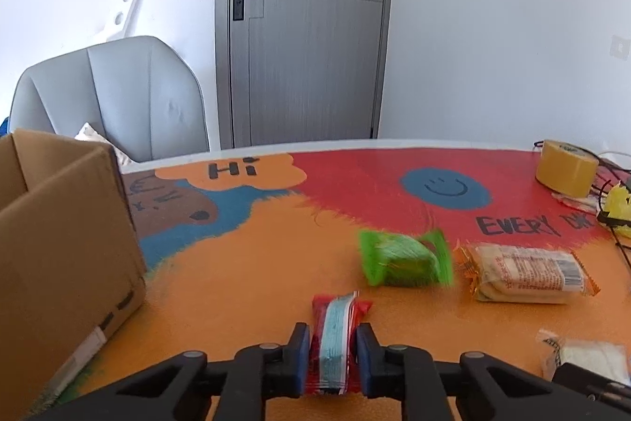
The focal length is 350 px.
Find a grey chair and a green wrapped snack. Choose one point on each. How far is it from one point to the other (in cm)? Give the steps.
Grey chair: pixel (108, 93), depth ≈ 59.0 cm
Green wrapped snack: pixel (402, 257), depth ≈ 19.1 cm
Difference in the image plane ≈ 63.0 cm
Depth difference = 59.0 − 19.1 = 39.9 cm
Distance = √(difference in the image plane² + depth difference²) = √(63.0² + 39.9²) = 74.6 cm
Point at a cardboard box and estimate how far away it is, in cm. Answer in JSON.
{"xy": [44, 253], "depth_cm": 10.3}
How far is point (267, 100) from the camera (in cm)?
158.4
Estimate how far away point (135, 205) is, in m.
0.27
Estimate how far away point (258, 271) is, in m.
0.21
